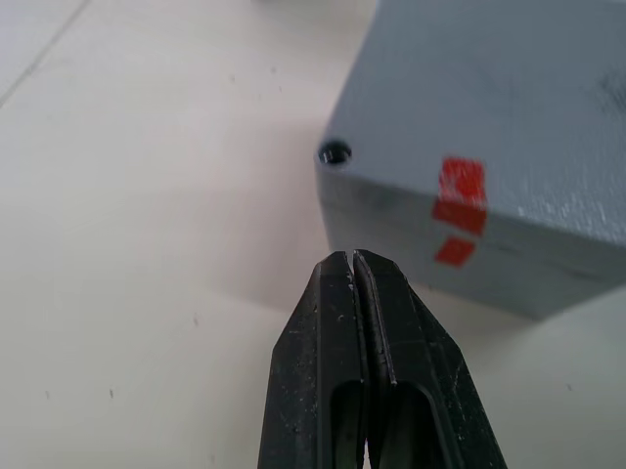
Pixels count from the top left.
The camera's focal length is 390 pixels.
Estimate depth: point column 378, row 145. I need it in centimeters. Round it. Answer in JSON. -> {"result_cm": 9}
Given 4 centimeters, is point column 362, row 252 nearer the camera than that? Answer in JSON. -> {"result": false}
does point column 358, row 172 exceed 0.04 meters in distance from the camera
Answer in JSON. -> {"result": true}
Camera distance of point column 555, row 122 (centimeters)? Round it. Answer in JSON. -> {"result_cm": 9}
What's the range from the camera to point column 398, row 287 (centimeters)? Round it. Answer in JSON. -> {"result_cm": 8}
